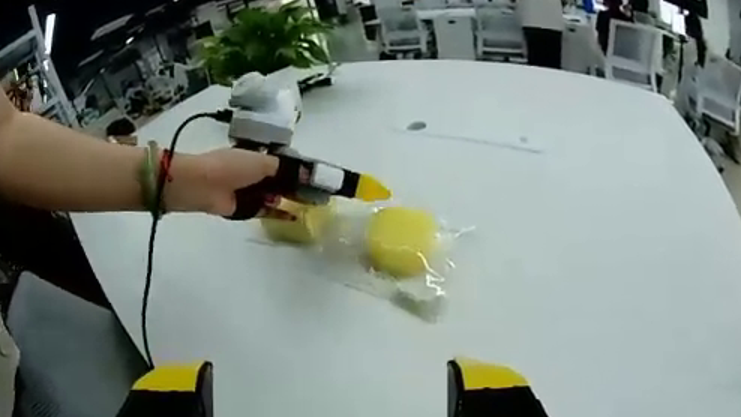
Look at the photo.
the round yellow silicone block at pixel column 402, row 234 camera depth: 32.3 centimetres
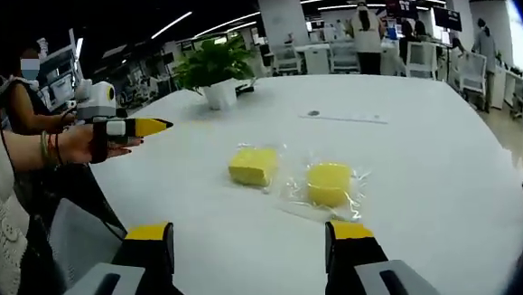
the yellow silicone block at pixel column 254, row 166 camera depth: 37.6 centimetres
